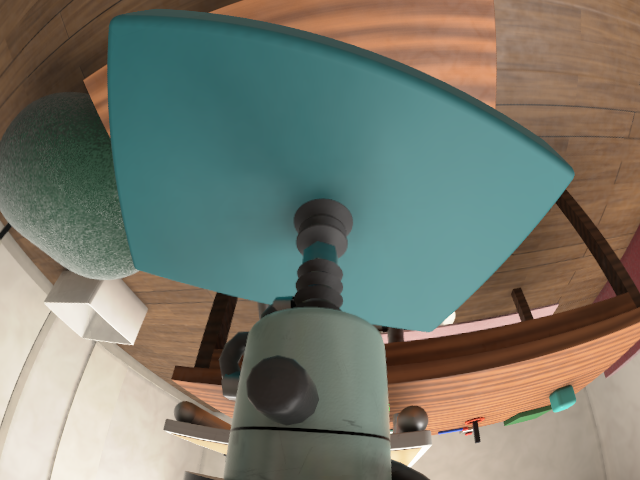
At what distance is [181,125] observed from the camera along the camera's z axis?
0.314ft

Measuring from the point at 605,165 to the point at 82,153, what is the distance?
2108mm

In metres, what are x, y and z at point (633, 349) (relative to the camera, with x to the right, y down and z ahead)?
(2.211, 0.772, 1.175)

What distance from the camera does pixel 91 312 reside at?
201.5 cm

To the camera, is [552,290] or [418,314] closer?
[418,314]

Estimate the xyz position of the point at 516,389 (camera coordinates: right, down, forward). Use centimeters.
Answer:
(64.2, 48.8, 74.9)

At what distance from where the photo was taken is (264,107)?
0.092 metres

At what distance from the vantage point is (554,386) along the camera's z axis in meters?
0.793

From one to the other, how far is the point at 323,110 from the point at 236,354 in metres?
0.082

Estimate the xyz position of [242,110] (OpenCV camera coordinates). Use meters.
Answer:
(-0.026, -0.044, 0.092)

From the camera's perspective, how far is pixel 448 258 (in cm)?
13.8

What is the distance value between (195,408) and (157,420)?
365.2cm

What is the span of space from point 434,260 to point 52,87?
1.606 m

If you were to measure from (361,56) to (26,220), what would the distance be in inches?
45.23

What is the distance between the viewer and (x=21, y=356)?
144.8cm

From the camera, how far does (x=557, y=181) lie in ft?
0.334

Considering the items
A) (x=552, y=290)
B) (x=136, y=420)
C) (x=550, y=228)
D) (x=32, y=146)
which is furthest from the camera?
(x=136, y=420)

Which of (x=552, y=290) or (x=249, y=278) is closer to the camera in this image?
(x=249, y=278)

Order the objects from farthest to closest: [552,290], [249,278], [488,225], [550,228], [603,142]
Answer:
[552,290] > [550,228] > [603,142] > [249,278] > [488,225]

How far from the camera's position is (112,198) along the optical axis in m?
0.756

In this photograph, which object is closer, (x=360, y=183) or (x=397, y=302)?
(x=360, y=183)

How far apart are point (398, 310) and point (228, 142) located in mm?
130

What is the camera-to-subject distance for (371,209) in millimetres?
120
